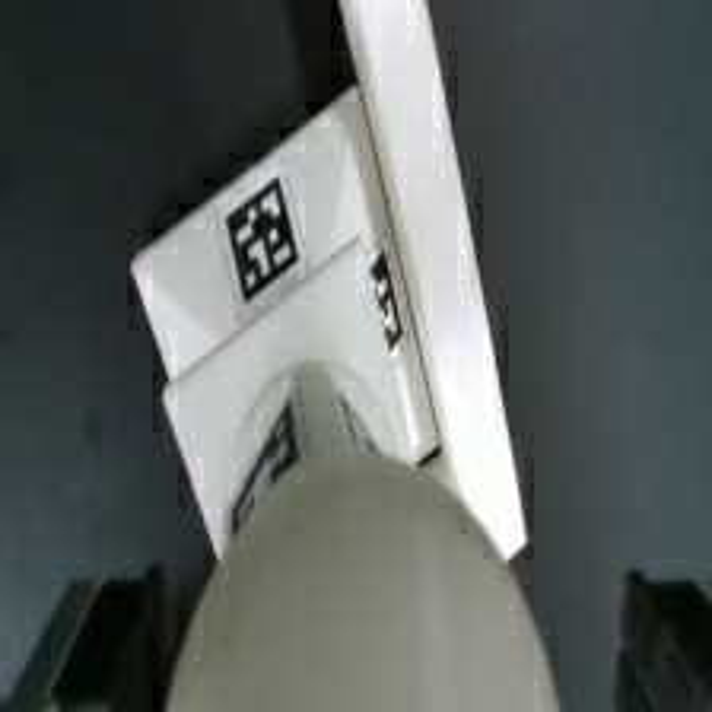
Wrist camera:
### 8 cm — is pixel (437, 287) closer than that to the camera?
no

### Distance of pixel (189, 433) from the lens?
13 cm

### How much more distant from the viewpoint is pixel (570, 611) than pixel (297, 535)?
17 cm

